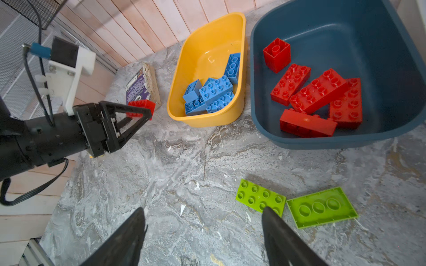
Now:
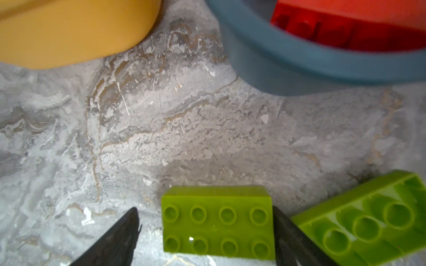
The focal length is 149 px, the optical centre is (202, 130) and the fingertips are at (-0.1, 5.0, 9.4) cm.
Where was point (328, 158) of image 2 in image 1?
[308, 179]
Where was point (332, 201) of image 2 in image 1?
[306, 195]
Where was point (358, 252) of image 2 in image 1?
[314, 218]
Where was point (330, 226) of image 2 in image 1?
[302, 203]
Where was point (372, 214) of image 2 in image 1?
[321, 202]
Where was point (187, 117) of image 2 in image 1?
[246, 152]
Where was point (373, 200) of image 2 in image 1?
[322, 196]
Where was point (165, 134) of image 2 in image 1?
[236, 157]
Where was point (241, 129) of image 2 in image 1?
[269, 160]
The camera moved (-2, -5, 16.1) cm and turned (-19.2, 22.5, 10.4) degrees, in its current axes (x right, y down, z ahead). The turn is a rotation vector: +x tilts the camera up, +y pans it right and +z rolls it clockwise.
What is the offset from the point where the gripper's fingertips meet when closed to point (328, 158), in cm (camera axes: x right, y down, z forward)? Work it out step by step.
In image 1: (308, 179)
Lens distortion: small
With the camera's turn undone = (308, 179) rotated by (19.2, -22.5, -10.4) degrees = (236, 112)
Shift in x = 236 - 328 = -92 px
Pixels from centre = 236 - 202 = 34 px
Depth = (focal length * move right - pixels from centre * move ahead) / shift = (149 * (-2) - 34 * 16.1) / (-92) = (-298 - 547.4) / (-92) = -845.4 / (-92) = 9.2 cm
Right of the camera = (x - centre x) * depth / focal length = (328 - 202) * 9.2 / 149 = 7.8 cm
Down from the camera = (y - centre y) * depth / focal length = (158 - 130) * 9.2 / 149 = 1.7 cm
Offset = (right, down, depth) - fingertips = (7.8, 1.7, 9.2) - (-0.1, 5.0, 9.4) = (7.9, -3.3, -0.2) cm
Would closing now pinch that exact spot? no
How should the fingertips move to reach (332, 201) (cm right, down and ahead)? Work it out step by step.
In image 1: (306, 195)
Lens distortion: small
With the camera's turn undone = (306, 195) rotated by (19.2, -22.5, -10.4) degrees = (235, 125)
Shift in x = 235 - 332 = -97 px
Pixels from centre = 235 - 202 = 33 px
Depth = (focal length * move right - pixels from centre * move ahead) / shift = (149 * (-2) - 33 * 16.1) / (-97) = (-298 - 531.3) / (-97) = -829.3 / (-97) = 8.5 cm
Right of the camera ~ 7.5 cm
Down from the camera ~ 3.8 cm
Offset = (right, down, depth) - fingertips = (7.5, 3.8, 8.5) - (-0.1, 5.0, 9.4) = (7.6, -1.2, -0.9) cm
Would closing now pinch that exact spot? no
